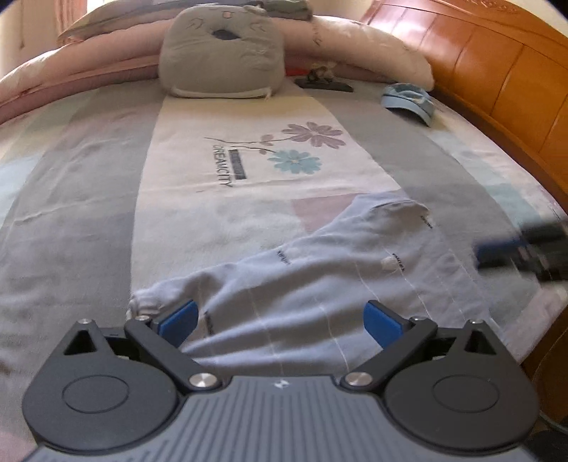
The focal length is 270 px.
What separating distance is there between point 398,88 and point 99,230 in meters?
0.837

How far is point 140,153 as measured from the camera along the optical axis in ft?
1.071

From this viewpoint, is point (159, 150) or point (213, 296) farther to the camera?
point (159, 150)

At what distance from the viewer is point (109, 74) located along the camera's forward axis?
548 millimetres

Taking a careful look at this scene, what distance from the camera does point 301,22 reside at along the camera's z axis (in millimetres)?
614

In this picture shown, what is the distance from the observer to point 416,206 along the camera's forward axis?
0.945ft

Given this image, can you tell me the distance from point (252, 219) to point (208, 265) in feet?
0.234

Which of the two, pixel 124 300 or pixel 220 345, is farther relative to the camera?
pixel 124 300

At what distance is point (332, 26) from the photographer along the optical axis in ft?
2.175

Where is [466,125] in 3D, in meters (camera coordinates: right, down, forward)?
(0.676, -0.418, 0.728)

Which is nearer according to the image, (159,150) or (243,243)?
(243,243)

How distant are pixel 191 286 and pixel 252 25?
66.2 cm

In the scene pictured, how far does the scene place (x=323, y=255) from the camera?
0.739 ft

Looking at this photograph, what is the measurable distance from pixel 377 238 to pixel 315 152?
0.189m

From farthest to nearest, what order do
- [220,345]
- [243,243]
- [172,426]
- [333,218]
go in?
[333,218] → [243,243] → [220,345] → [172,426]

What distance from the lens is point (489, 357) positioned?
0.057 metres

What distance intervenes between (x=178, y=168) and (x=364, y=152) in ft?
0.956

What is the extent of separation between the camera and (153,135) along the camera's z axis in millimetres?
365

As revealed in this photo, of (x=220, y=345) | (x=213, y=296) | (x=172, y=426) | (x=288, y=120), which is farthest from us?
(x=288, y=120)

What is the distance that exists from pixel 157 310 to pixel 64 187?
273 mm

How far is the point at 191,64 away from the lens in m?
0.461

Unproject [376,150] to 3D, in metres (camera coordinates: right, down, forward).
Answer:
(0.165, -0.157, 0.424)

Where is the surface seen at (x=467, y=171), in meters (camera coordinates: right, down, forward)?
(0.392, -0.146, 0.448)
